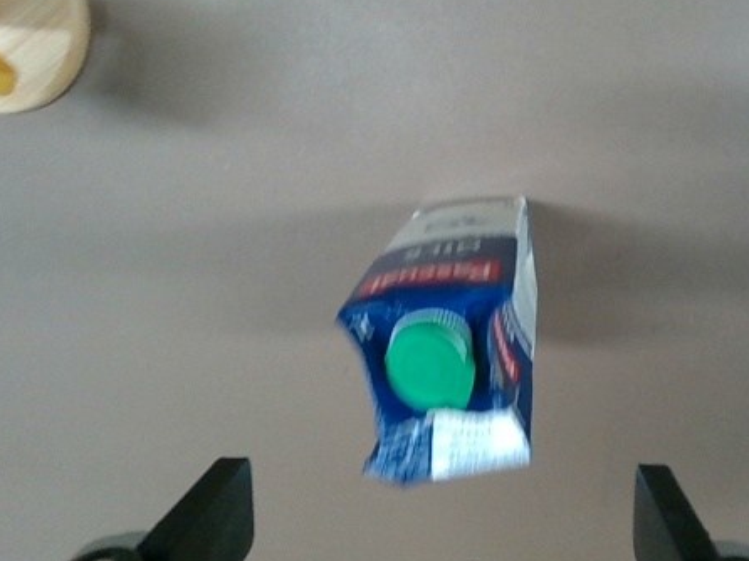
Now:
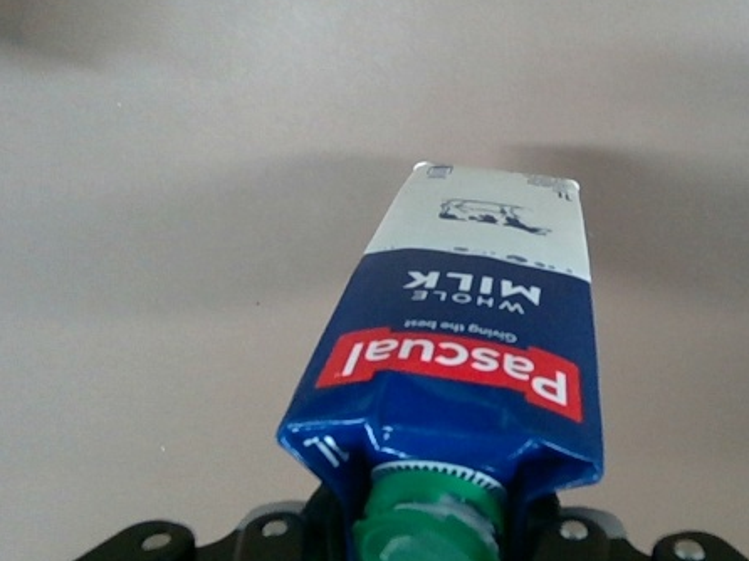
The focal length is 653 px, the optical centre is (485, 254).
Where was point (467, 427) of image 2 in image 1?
moved
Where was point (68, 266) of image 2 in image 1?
[155, 320]
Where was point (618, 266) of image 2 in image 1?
[715, 348]
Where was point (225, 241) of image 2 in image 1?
[319, 303]
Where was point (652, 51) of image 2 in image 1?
out of view
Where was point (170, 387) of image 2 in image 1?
[247, 445]
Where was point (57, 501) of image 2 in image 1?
hidden
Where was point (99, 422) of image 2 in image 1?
[170, 477]
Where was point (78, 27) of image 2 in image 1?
[192, 88]
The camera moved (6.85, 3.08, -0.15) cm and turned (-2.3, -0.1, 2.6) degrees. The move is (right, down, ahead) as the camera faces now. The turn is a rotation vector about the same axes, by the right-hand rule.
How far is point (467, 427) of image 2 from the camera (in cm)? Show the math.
Match in image 1: it moved, so can't triangulate
Depth by eye ≈ 11.6 cm
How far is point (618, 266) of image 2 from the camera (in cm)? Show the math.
Match in image 1: (715, 348)
Lens distortion: small
With the camera's turn undone = (715, 348) rotated by (2.3, 0.1, -2.6) degrees = (719, 311)
Disparity in x = 719 - 618 = 101 px
Pixels from centre = 719 - 485 = 234 px
Depth = (focal length · move right - pixels from centre · move ahead) / disparity = (653 · 6.85 - 234 · (-0.15)) / 101 = (4473.05 - (-35.1)) / 101 = 4508.15 / 101 = 44.6 cm
